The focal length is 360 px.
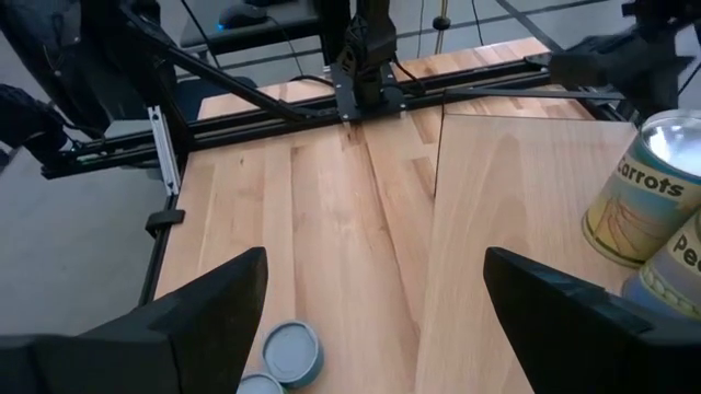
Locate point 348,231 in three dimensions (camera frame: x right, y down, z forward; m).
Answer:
(0.001, 0.046, 0.509)

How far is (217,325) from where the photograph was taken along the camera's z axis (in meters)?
0.073

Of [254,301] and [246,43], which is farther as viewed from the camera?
[246,43]

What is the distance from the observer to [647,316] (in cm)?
6.4

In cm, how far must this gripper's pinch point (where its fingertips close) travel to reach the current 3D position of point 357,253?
37.8

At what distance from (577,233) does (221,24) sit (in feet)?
2.978

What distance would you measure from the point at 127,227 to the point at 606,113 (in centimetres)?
191.3

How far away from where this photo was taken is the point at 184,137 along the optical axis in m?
0.652

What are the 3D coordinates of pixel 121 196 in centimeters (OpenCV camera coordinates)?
(-121.1, -1.6, 188.0)

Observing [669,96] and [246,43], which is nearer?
[669,96]

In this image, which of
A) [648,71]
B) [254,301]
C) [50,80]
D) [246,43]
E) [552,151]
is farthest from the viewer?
[50,80]

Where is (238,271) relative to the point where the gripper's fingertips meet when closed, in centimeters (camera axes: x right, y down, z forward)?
(-3.7, -0.1, -2.4)

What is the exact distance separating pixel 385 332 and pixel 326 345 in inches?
2.70

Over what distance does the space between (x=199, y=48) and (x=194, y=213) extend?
0.526 meters

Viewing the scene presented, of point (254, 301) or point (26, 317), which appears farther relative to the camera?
point (26, 317)

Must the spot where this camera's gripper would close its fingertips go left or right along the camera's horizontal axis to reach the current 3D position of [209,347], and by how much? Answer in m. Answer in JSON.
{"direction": "left", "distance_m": 0.038}

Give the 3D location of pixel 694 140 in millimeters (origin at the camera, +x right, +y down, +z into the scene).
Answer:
(219, -37, 223)

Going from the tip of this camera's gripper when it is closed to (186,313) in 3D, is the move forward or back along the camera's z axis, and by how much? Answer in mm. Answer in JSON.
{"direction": "back", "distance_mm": 44}

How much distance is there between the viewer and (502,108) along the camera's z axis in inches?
25.60

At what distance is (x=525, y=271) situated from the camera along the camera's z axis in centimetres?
8.8

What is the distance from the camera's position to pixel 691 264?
0.198 m

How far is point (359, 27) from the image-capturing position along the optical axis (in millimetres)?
552

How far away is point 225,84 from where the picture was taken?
58.7 centimetres

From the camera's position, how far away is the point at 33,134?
1.972 feet

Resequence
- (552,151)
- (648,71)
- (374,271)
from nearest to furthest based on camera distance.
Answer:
(648,71) < (552,151) < (374,271)

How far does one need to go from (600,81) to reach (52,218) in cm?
234.6

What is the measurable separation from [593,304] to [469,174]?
30.0 cm
